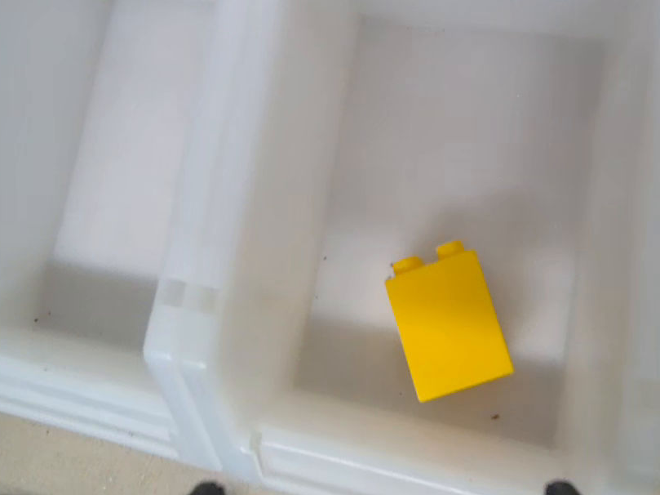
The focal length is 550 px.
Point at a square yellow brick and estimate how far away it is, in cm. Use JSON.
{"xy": [444, 311], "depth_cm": 18.2}
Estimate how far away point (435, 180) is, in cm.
22.0
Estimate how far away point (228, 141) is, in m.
0.155
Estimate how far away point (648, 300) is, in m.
0.130
